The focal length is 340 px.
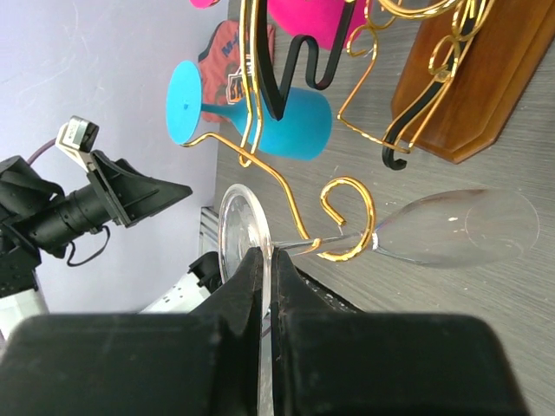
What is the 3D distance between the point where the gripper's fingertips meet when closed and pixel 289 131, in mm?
233

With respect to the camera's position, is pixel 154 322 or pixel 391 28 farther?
pixel 391 28

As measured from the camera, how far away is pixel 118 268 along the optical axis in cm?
87.4

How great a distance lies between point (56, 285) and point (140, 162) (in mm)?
353

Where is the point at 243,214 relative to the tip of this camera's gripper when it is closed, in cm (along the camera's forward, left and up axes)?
(2.1, 1.3, 1.7)

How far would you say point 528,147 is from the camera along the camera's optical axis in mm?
335

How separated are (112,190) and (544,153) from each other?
0.467 m

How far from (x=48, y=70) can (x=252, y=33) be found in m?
0.644

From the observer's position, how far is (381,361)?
0.104ft

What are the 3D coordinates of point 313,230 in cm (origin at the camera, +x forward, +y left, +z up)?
(59.9, -7.1, -3.2)

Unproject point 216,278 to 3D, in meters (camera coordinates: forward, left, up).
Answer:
(0.621, 0.103, -0.122)

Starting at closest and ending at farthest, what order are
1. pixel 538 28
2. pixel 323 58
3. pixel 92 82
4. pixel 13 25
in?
pixel 538 28 → pixel 323 58 → pixel 13 25 → pixel 92 82

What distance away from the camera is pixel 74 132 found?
0.433 meters

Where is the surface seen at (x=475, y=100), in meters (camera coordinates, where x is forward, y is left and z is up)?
(0.357, -0.215, 0.118)

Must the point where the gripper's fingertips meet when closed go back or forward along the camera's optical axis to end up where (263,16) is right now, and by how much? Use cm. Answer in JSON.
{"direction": "forward", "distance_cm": 5.7}

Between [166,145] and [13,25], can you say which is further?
[166,145]

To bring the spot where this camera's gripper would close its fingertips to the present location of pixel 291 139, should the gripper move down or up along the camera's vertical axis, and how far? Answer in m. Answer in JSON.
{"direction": "up", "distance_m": 0.096}

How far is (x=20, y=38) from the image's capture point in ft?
2.037

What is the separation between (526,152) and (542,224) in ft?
0.239

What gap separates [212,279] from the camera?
619 millimetres

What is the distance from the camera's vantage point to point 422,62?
40.2 centimetres

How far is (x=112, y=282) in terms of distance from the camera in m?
0.878

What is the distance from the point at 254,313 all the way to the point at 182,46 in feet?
2.767

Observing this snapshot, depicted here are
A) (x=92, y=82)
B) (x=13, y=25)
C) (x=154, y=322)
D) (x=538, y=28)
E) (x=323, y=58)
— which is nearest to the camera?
(x=154, y=322)

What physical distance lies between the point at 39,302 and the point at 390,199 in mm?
506

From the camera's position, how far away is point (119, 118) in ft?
2.497

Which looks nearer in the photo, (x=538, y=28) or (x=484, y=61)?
(x=538, y=28)
